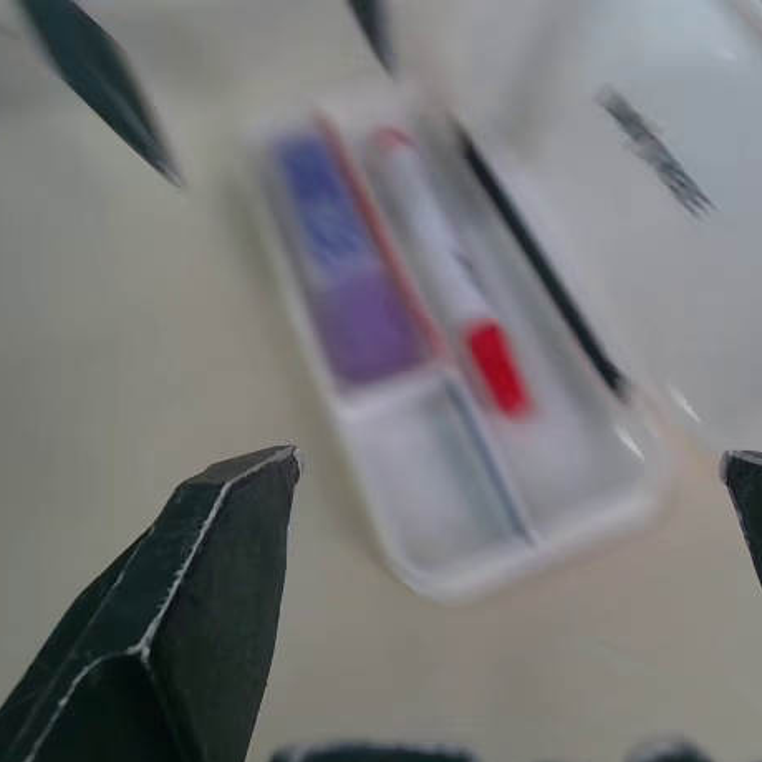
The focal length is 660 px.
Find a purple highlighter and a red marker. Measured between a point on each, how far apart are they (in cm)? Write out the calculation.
Purple highlighter: pixel (363, 318), depth ≈ 21.0 cm
Red marker: pixel (466, 310), depth ≈ 21.5 cm
Difference in the image plane ≈ 3.3 cm
Depth difference = 21.5 - 21.0 = 0.5 cm
Distance = sqrt(difference in the image plane^2 + depth difference^2) = sqrt(3.3^2 + 0.5^2) = 3.3 cm
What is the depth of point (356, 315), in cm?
21.0
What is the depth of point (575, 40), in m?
0.223
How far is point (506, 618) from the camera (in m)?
0.180
